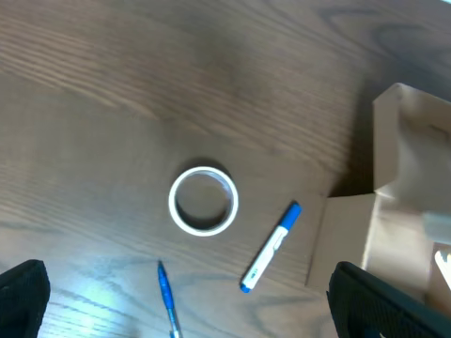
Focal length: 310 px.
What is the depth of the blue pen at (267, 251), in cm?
42.7
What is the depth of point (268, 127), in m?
0.450
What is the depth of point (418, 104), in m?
0.386
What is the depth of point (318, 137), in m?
0.459
